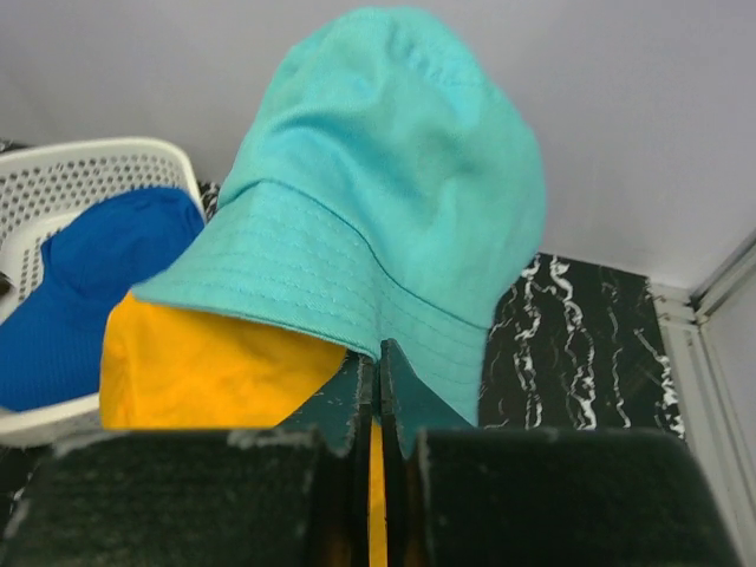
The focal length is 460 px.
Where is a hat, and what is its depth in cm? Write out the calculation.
Location: (126, 236)
Edges: (10, 409), (153, 188)
Size in pixels = √((153 - 10)² + (409 - 188)²) = 263 px
Physical size ≈ 24.3 cm
Depth = focal length × physical size / size in pixels = 460 × 24.3 / 263 = 42.5 cm
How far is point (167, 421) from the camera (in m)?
0.170
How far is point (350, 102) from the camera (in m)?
0.156
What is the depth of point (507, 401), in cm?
46.7
